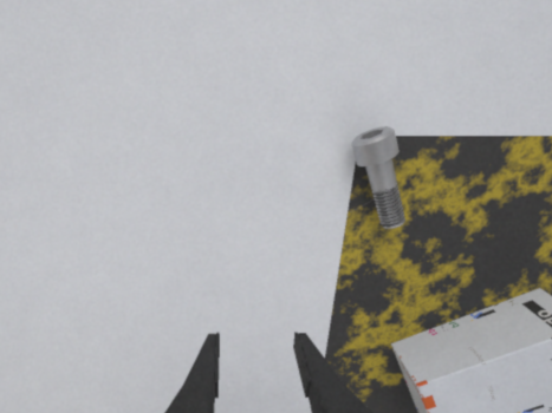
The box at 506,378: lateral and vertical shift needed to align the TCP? About 0.141 meters to the right and 0.064 meters down.
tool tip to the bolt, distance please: The fingertips are 0.098 meters from the bolt.
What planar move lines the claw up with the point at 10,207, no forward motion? 0.121 meters to the left and 0.023 meters up.
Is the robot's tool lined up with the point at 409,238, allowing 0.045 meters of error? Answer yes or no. No
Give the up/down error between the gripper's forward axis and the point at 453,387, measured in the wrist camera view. Roughly 0.071 meters down.
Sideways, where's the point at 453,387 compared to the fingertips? Something like 0.114 meters to the right.
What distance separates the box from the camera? Its depth is about 0.199 meters.
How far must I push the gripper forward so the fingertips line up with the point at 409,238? The point at 409,238 is 0.079 meters ahead.
